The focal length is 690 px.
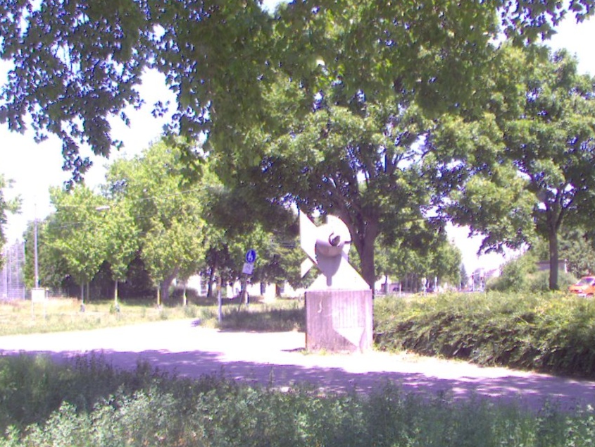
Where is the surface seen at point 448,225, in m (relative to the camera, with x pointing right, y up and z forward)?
(5.77, -0.12, 26.83)

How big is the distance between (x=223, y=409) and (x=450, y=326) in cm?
814

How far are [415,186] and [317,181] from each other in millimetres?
6098

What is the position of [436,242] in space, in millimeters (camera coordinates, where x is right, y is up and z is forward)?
(6090, -848, 30625)

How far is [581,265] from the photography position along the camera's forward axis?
55.5m

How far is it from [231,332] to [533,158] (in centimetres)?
1664

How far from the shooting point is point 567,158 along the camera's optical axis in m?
27.7

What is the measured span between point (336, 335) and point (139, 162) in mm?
51971

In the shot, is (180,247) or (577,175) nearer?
(577,175)

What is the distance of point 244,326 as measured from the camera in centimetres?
2499

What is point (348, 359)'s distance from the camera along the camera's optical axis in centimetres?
1481

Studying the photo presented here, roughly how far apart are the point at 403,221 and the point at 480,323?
13.1 m

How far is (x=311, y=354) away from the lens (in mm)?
15754

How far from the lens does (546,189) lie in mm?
26194

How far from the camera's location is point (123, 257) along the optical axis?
135 ft

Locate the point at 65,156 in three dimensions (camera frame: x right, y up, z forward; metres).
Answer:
(-4.54, 1.23, 13.63)

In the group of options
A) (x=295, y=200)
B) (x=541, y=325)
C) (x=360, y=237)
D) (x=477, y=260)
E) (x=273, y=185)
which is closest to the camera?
(x=541, y=325)

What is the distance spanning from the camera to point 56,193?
2440 inches

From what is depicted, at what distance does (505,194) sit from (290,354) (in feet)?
31.9

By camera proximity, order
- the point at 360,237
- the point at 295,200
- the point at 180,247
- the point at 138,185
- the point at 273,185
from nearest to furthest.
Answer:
the point at 273,185
the point at 295,200
the point at 360,237
the point at 180,247
the point at 138,185

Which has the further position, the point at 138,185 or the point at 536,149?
the point at 138,185

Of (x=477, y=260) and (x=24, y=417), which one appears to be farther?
(x=477, y=260)

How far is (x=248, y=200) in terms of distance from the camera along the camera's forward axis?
77.8 ft
